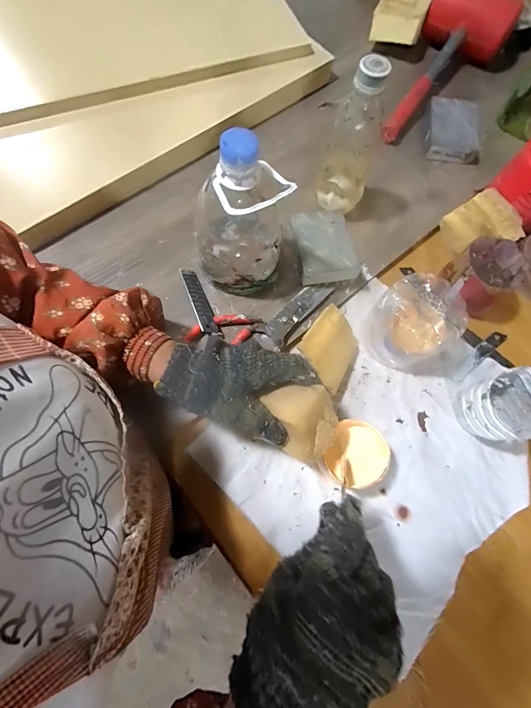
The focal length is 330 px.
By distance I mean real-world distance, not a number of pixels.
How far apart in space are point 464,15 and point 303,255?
46.5 cm

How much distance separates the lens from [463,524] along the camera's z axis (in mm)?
348

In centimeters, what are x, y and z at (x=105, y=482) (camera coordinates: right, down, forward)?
(-10.3, 8.3, 21.1)

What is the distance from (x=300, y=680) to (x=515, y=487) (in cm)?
31.4

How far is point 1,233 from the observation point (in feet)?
0.87

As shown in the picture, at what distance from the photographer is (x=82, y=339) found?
0.27 meters

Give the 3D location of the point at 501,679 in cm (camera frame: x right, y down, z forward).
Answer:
(21.5, 29.6, 29.9)

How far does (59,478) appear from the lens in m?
0.19

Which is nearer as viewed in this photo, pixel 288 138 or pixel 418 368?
pixel 418 368

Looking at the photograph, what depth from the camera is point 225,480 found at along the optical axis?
1.171ft

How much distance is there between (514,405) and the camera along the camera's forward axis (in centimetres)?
36.8

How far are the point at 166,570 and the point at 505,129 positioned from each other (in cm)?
77.9

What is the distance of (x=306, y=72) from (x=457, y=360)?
1.530ft

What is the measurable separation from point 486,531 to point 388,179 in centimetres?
45.8

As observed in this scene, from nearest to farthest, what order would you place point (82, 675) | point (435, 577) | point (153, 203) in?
point (82, 675) < point (435, 577) < point (153, 203)

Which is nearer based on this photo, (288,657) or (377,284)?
(288,657)

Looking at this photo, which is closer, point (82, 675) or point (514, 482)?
point (82, 675)

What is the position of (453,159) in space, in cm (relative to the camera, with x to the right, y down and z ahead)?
(27.2, -28.2, 47.6)

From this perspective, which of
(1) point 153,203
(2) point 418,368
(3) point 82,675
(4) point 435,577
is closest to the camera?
(3) point 82,675

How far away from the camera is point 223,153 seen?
0.873ft

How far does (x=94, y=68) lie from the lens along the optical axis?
34.70 inches

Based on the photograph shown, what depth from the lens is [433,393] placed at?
39.1 centimetres

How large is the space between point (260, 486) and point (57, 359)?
23.6 centimetres
